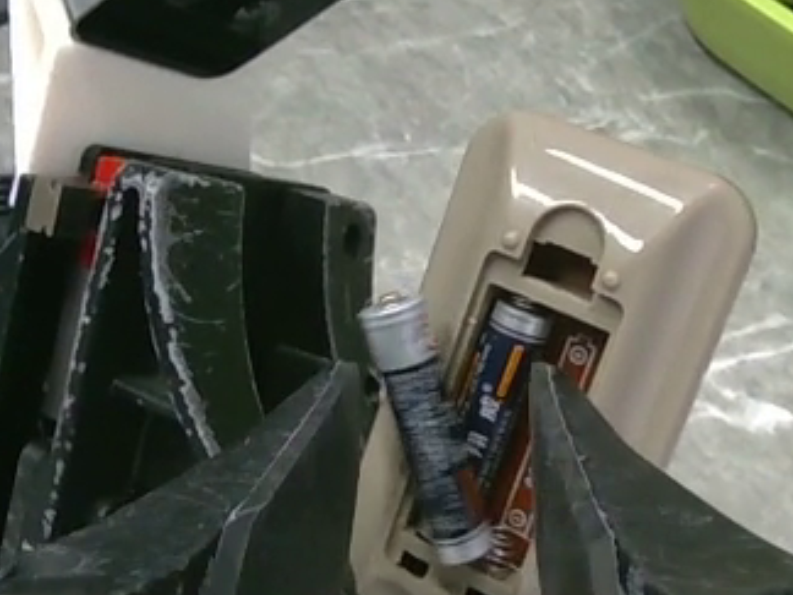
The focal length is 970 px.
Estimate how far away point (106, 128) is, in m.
0.171
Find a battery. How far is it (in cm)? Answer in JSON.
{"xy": [395, 324], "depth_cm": 15.2}
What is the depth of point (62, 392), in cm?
15.9
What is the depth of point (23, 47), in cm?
16.2
